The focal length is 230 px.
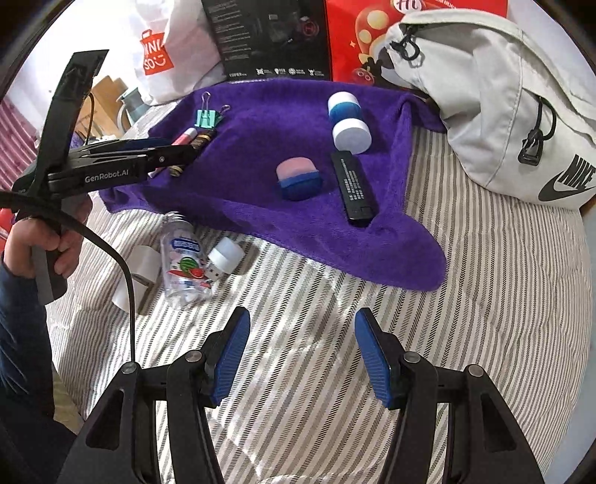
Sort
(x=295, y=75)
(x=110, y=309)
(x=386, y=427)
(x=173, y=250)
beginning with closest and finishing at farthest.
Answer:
(x=386, y=427) → (x=173, y=250) → (x=110, y=309) → (x=295, y=75)

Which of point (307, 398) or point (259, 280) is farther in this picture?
point (259, 280)

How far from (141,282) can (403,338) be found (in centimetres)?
22.5

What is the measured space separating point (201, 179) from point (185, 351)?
17.4 centimetres

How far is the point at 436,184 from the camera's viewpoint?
0.190 m

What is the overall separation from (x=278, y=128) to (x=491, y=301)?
11.04 inches

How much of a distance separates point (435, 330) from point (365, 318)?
79mm

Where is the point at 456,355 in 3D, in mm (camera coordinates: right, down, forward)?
(114, 76, 129)

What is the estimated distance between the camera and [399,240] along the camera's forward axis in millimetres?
130

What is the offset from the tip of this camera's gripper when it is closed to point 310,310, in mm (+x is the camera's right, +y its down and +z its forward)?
(4, 4, 30)

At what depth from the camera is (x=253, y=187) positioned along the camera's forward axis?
0.206 meters

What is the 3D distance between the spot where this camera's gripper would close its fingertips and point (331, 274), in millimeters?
48

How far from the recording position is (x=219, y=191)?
0.691 ft

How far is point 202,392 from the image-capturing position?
0.061 metres

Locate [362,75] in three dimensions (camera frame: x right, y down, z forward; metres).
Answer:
(0.083, -0.246, 0.238)

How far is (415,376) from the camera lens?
2.49 inches

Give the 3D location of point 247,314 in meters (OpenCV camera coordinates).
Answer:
(-0.028, 0.032, 0.113)

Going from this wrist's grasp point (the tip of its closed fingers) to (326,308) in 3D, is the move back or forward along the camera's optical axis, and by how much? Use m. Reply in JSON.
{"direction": "forward", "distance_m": 0.030}

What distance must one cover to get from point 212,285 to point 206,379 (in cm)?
11.8

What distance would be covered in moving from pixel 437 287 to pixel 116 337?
0.301 meters

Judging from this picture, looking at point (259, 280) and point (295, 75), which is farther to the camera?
point (295, 75)

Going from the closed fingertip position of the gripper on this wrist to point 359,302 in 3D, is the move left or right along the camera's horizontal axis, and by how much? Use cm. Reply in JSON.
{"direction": "right", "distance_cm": 3.9}

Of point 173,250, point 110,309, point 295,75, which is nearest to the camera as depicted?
point 173,250

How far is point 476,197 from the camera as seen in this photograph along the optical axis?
17.9 cm

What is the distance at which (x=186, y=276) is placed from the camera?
0.505 feet

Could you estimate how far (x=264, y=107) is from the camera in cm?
26.3

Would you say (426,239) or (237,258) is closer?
(426,239)
